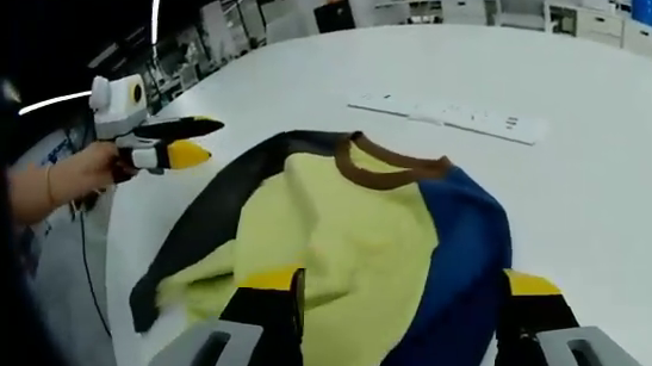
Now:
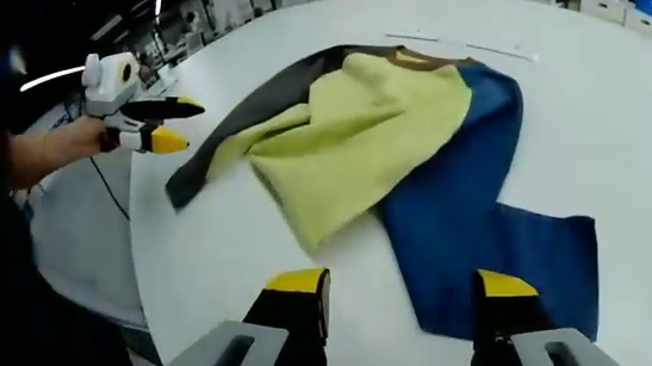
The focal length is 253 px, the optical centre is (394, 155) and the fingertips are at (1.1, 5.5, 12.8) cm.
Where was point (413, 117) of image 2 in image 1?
[359, 304]
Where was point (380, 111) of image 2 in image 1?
[317, 287]
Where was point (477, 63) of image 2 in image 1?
[452, 172]
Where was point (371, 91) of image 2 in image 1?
[306, 237]
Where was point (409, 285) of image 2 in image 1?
out of view
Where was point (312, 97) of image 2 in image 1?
[240, 230]
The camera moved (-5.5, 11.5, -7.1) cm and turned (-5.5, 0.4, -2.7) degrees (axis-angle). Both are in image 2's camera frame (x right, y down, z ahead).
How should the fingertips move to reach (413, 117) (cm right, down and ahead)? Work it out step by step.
Match in image 1: (359, 304)
Lens distortion: too large to triangulate
Depth ≈ 21.8 cm
Right of the camera = (x - centre x) × depth / focal length = (413 - 394) × 21.8 / 253 = 1.6 cm
Down from the camera = (y - centre y) × depth / focal length = (117 - 155) × 21.8 / 253 = -3.3 cm
Offset = (right, down, depth) - fingertips = (1.6, -3.3, 21.8) - (1.1, 5.5, 12.8) = (0.5, -8.8, 9.0) cm
Between the fingers? no
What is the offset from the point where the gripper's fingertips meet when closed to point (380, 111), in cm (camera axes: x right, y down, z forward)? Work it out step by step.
Match in image 1: (317, 287)
Lens distortion: too large to triangulate
Depth ≈ 22.8 cm
Right of the camera = (x - centre x) × depth / focal length = (380 - 394) × 22.8 / 253 = -1.3 cm
Down from the camera = (y - centre y) × depth / focal length = (111 - 155) × 22.8 / 253 = -4.0 cm
Offset = (right, down, depth) - fingertips = (-1.3, -4.0, 22.8) - (1.1, 5.5, 12.8) = (-2.4, -9.5, 10.0) cm
Between the fingers? no
